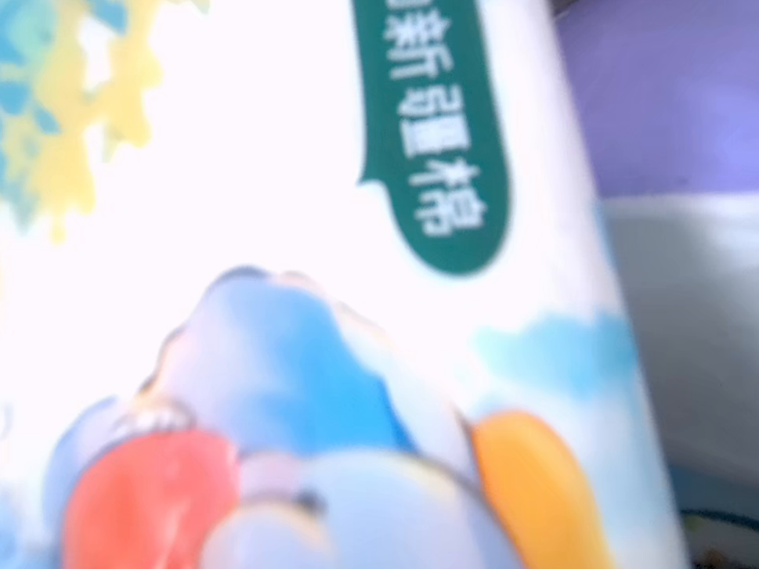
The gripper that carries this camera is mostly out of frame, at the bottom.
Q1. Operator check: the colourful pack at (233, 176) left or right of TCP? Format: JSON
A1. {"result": "left"}

